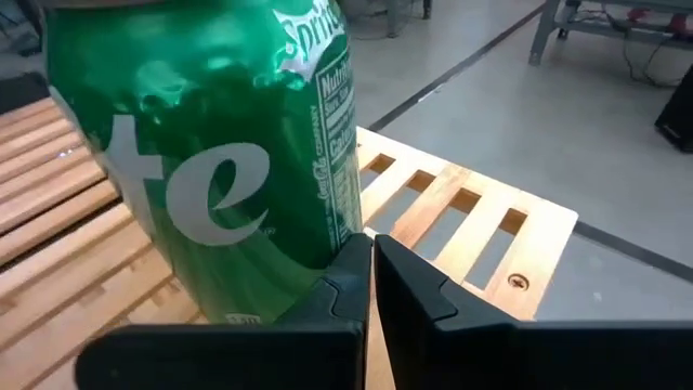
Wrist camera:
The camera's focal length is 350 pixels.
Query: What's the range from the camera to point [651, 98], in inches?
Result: 81.3 in
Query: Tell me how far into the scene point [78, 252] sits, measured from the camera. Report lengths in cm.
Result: 17.9 cm
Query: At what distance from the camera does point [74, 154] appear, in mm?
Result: 239 mm
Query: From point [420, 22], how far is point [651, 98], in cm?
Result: 194.3 cm
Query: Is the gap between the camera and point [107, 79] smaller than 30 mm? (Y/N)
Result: N
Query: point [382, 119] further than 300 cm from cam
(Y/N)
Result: N
